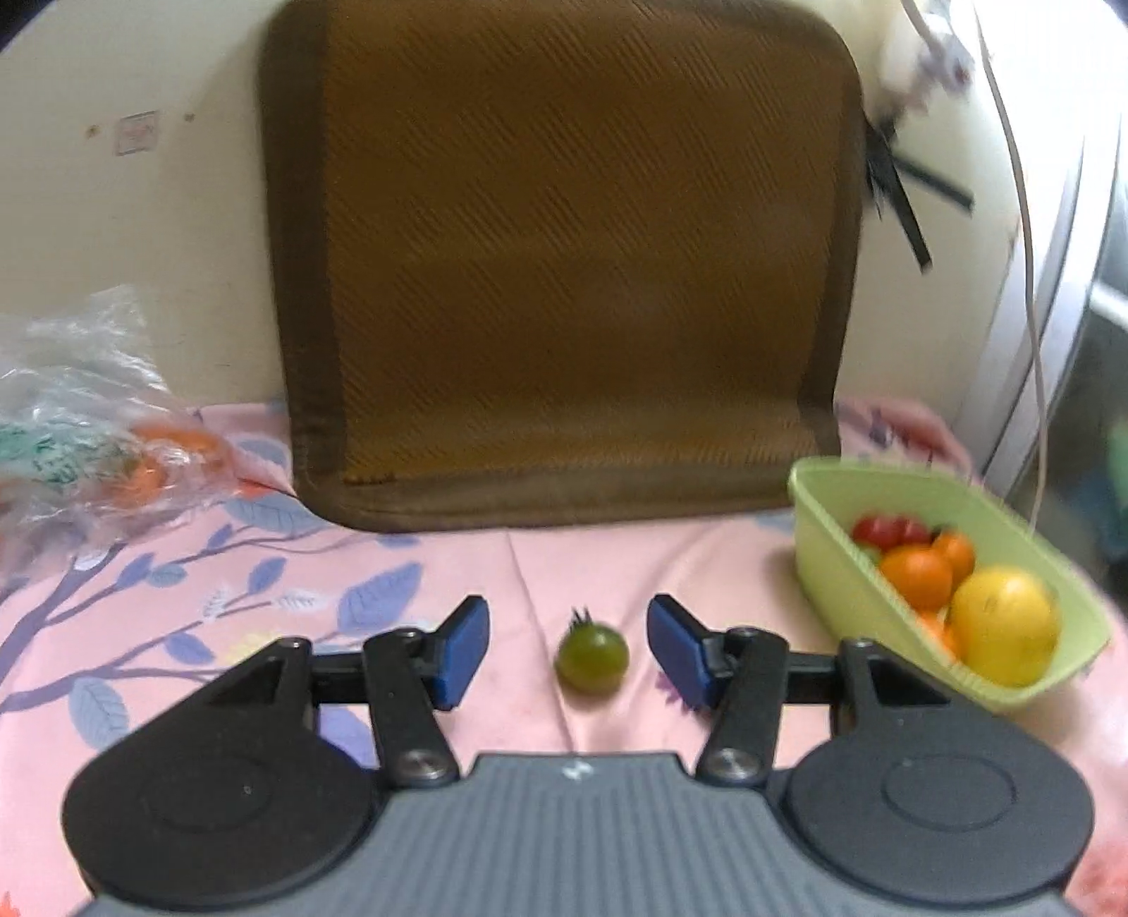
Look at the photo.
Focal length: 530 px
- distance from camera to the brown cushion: 275 mm.
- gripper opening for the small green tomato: 26 mm.
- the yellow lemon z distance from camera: 167 mm.
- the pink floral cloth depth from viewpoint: 188 mm.
